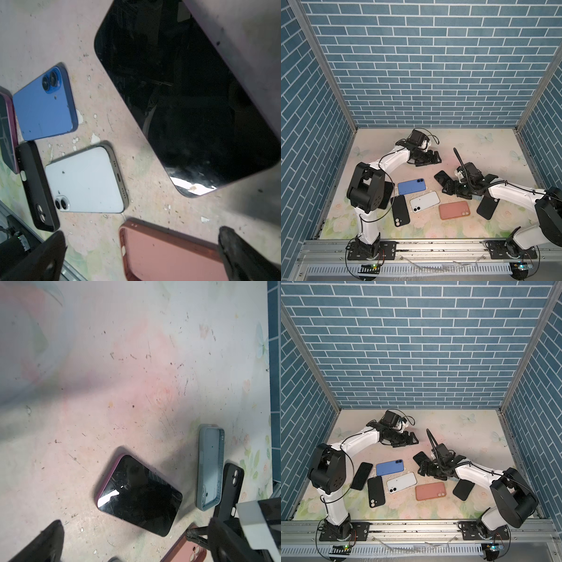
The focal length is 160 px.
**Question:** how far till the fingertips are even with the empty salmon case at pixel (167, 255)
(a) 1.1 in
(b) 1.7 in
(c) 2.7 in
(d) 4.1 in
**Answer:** a

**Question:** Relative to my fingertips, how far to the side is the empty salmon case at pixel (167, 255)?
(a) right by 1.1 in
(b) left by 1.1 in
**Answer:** a

